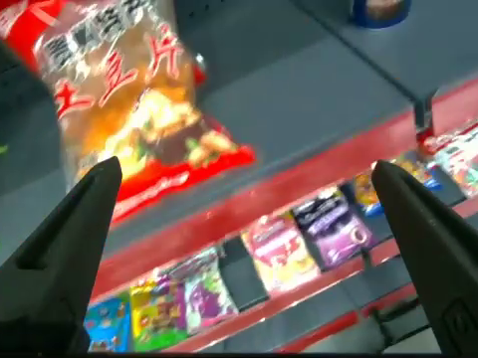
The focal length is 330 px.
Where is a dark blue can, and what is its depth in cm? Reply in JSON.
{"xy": [369, 19], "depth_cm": 36.4}
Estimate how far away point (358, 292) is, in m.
0.96
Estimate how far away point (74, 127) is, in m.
0.31
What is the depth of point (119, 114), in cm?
29.3
